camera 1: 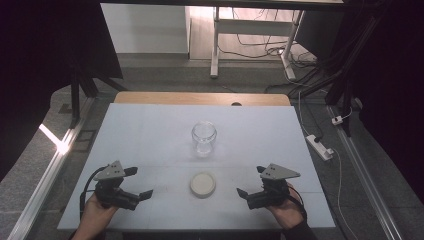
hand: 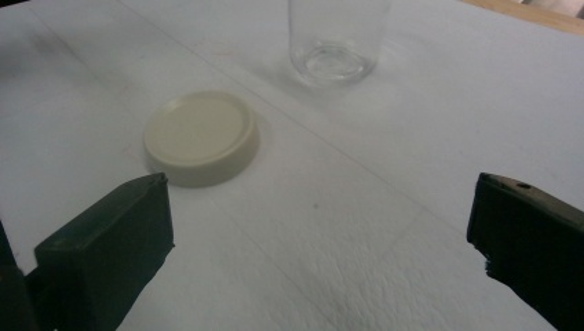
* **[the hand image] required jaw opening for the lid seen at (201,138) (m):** 0.077
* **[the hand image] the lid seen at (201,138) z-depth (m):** 0.211
